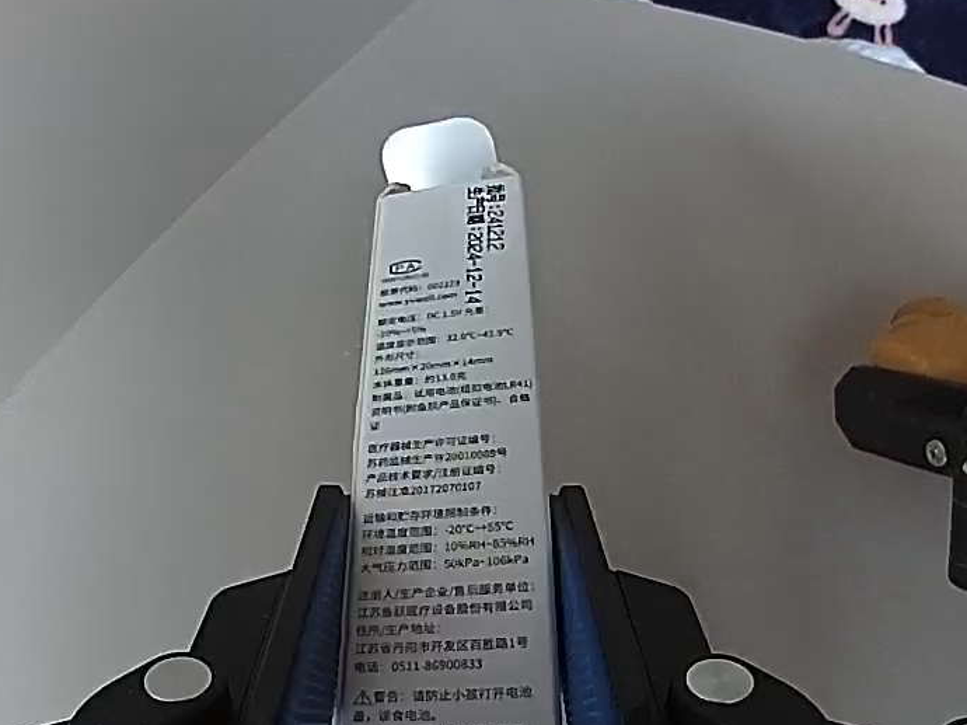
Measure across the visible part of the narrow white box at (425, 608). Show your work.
Physical size ≈ 2.5 cm
Endpoints: (348, 609), (552, 608)
Size in the image = √((552 - 348)² + (609 - 608)²) = 204 px
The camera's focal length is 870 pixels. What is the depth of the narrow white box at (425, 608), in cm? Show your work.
Distance = focal length · physical size / size in the image = 870 · 2.5 / 204 = 10.7 cm
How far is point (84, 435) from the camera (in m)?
0.200
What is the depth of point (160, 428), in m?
0.201
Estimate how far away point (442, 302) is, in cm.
13.3
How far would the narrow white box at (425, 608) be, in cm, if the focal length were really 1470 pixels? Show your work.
Distance = focal length · physical size / size in the image = 1470 · 2.5 / 204 = 18.0 cm
